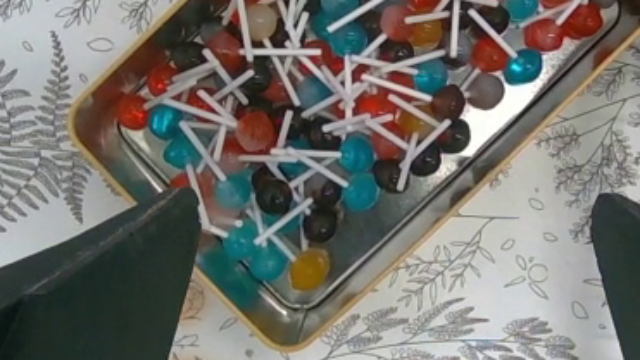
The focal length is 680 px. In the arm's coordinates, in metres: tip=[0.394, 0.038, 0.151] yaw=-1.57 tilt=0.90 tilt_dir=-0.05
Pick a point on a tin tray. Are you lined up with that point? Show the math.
Tin tray: pixel (370, 243)
Spot straight below the gripper: (377, 178)
Gap right in the image ≈ -0.003 m
Gap up in the image ≈ -0.027 m
Image right, in the arm's axes = (cos(yaw), sin(yaw)) = (cos(-1.57), sin(-1.57)) = (0.001, -1.000)
Image up, in the arm's axes = (-sin(yaw), cos(yaw)) = (1.000, 0.001)
Move = gap right * image right + gap up * image up = -0.003 * (0.001, -1.000) + (-0.027) * (1.000, 0.001) = (-0.027, 0.003) m
New position = tip + move = (0.394, 0.038) + (-0.027, 0.003) = (0.367, 0.041) m
Distance to move = sqrt((-0.027)^2 + 0.003^2) = 0.027 m
Lined up (within 0.02 m)? 0.027 >= 0.02, so no
